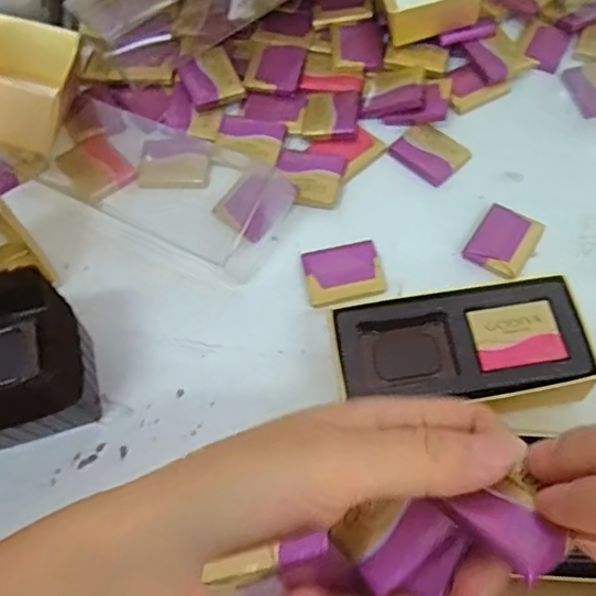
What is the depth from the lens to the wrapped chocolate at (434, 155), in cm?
36.4
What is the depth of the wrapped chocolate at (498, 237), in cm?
33.7
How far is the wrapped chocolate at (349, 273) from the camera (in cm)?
32.4
